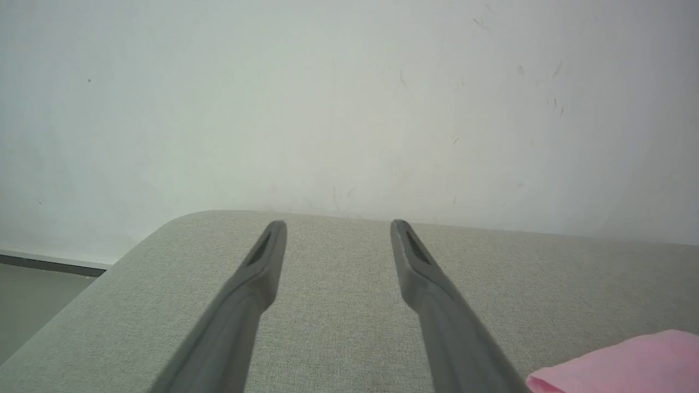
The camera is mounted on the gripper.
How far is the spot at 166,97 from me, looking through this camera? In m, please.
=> Roughly 0.55 metres from the viewpoint.
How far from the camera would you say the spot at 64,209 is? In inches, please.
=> Estimated at 28 inches.
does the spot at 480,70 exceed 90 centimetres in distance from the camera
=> no
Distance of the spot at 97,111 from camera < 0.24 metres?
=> no
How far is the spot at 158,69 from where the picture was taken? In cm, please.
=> I'd say 52 centimetres.
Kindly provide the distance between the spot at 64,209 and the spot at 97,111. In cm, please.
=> Estimated: 35 centimetres.
